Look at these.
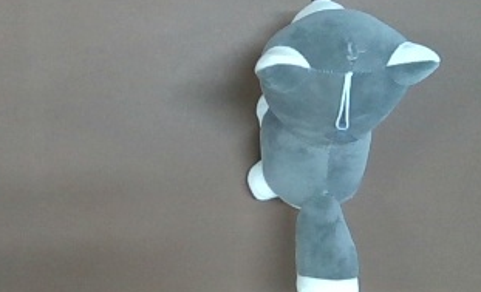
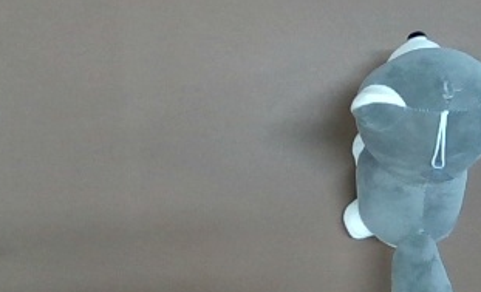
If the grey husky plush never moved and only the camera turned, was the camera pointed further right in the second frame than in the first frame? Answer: no
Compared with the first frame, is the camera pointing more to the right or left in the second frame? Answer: left
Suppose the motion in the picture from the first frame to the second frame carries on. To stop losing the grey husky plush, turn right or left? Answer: right
